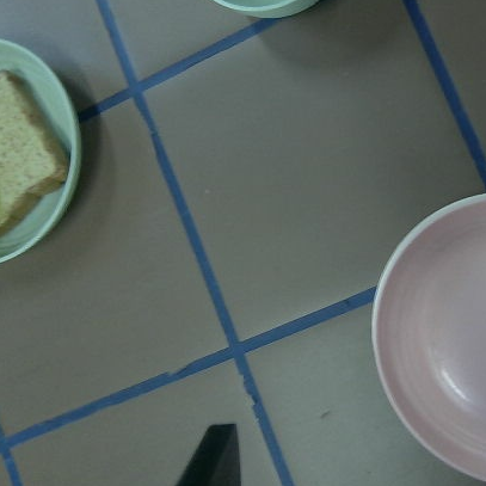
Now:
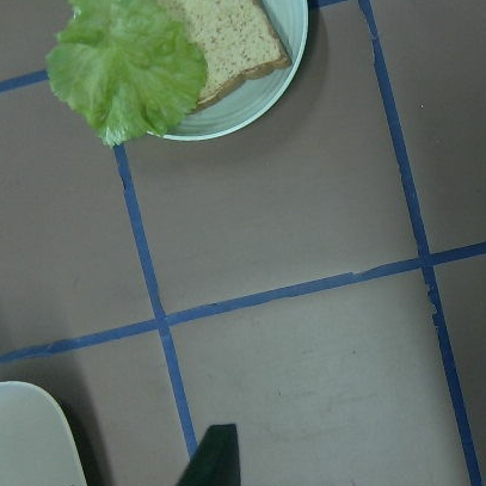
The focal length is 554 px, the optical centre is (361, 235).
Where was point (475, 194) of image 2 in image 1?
[273, 272]
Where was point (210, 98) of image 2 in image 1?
[4, 220]
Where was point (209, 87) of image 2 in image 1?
[1, 210]
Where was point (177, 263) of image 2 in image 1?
[9, 385]
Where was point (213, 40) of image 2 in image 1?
[0, 164]
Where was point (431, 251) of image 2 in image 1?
[240, 338]
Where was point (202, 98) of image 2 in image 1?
out of view
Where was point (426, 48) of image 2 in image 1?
[203, 133]
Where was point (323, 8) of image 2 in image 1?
[103, 114]
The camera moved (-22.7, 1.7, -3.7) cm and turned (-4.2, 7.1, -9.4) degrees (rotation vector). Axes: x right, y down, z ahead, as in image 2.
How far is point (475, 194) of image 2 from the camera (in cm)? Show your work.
Same point in image 1: (273, 272)
Lens distortion: small
Without the rotation = (273, 272) rotated by (4.2, -7.1, 9.4) degrees = (200, 211)
Disparity in x = 200 - 475 = -275 px
Pixels from centre = 200 - 361 = -161 px
Depth = (focal length * move right - pixels from centre * move ahead) / disparity = (554 * (-22.7) - (-161) * (-3.7)) / (-275) = (-12575.8 - 595.7) / (-275) = -13171.5 / (-275) = 47.9 cm
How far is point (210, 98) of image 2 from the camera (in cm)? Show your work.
Same point in image 1: (4, 220)
Lens distortion: small
Without the rotation = (4, 220) rotated by (4.2, -7.1, 9.4) degrees = (-94, 106)
Disparity in x = -94 - 210 = -304 px
Pixels from centre = -94 - 361 = -455 px
Depth = (focal length * move right - pixels from centre * move ahead) / disparity = (554 * (-22.7) - (-455) * (-3.7)) / (-304) = (-12575.8 - 1683.5) / (-304) = -14259.3 / (-304) = 46.9 cm
